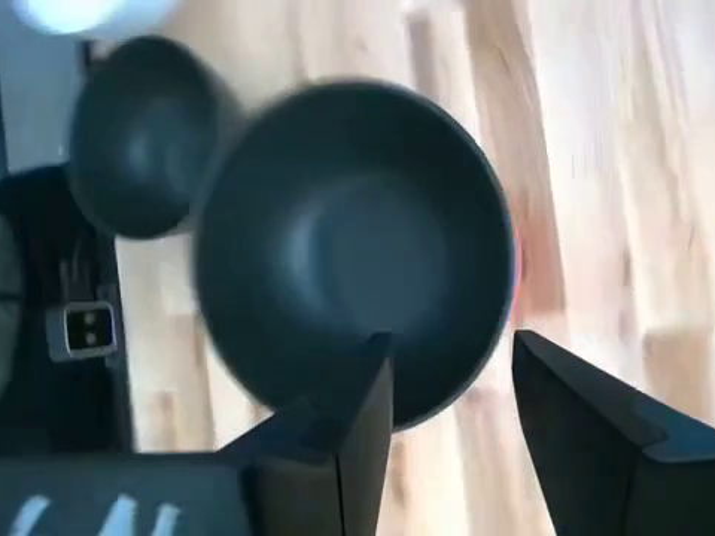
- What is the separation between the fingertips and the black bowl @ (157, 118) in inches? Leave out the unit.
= 15
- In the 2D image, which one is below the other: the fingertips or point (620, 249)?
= the fingertips
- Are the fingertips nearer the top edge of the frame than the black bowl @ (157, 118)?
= no
